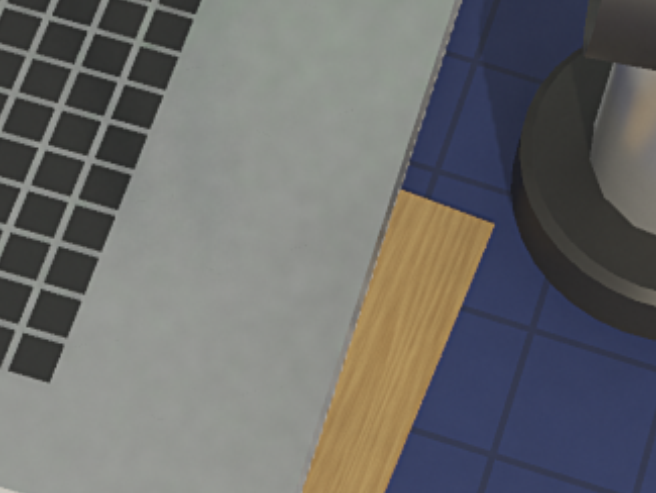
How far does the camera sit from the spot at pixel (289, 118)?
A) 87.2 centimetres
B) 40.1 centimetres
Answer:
A)
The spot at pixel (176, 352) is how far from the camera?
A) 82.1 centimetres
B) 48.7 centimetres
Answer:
A)
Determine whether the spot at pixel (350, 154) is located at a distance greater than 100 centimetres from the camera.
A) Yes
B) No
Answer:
B)
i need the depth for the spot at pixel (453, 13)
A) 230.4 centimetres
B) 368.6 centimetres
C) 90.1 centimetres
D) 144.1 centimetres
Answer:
C)
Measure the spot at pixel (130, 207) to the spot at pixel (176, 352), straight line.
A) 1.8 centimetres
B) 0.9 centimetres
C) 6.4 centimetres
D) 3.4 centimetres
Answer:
C)
